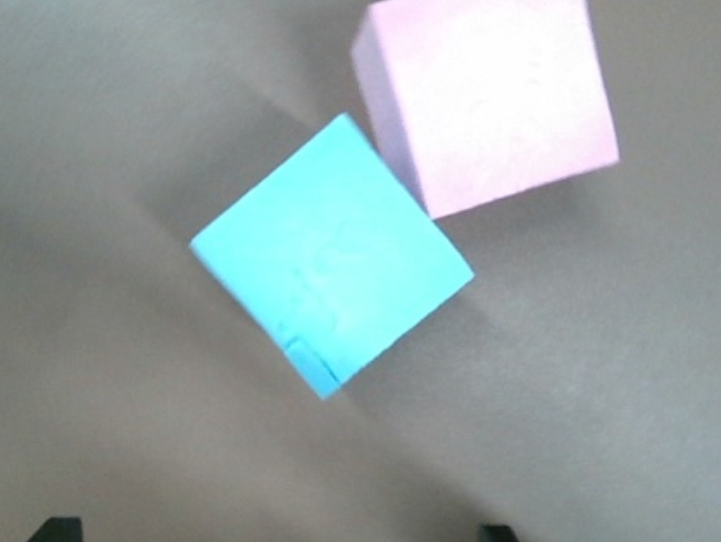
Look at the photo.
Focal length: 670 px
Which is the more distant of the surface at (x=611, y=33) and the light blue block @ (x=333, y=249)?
surface at (x=611, y=33)
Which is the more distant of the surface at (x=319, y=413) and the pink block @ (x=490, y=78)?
surface at (x=319, y=413)
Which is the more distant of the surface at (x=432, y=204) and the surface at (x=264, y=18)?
surface at (x=264, y=18)
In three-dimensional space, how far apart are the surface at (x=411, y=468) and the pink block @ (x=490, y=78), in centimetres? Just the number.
15.1
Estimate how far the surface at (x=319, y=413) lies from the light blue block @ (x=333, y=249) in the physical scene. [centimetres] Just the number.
8.8
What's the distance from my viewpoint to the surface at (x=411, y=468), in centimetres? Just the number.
26.5
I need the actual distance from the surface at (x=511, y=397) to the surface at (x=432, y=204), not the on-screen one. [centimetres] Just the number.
10.6
